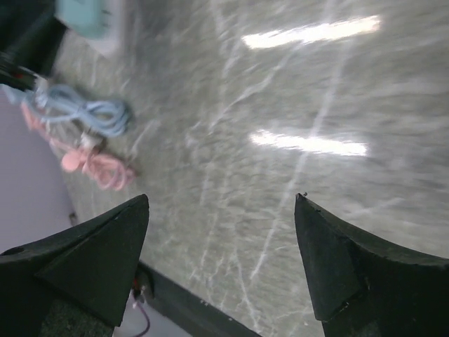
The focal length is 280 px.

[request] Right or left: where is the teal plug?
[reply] Left.
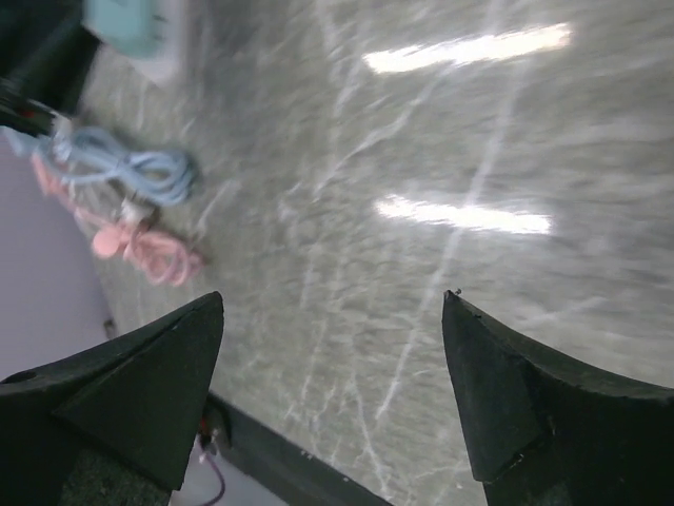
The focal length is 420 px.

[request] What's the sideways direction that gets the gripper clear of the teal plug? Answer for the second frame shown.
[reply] Right.
